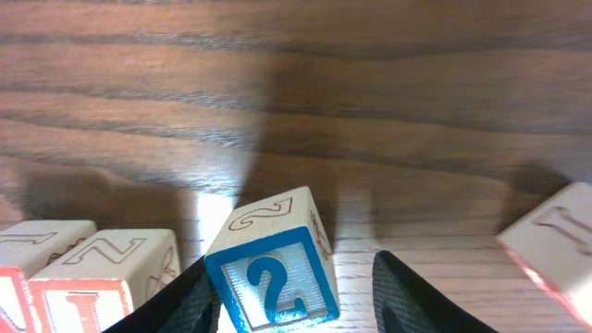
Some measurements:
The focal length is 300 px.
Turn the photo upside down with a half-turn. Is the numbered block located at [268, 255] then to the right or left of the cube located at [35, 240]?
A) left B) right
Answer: A
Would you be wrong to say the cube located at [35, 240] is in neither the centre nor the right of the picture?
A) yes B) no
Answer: B
